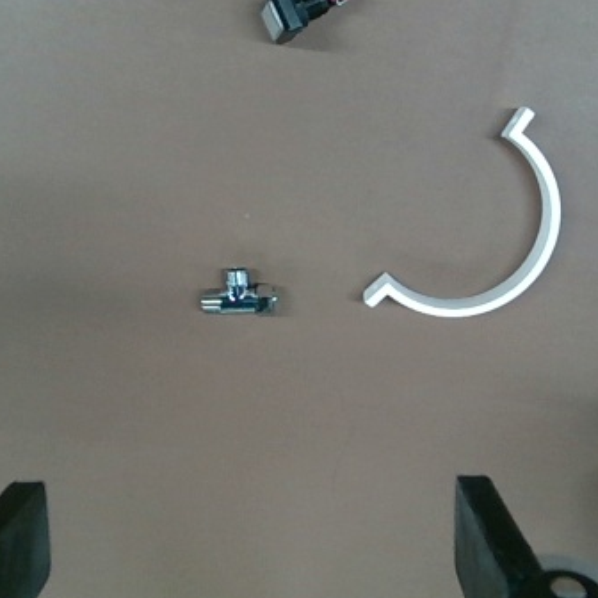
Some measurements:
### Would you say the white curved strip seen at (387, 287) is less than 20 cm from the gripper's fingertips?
no

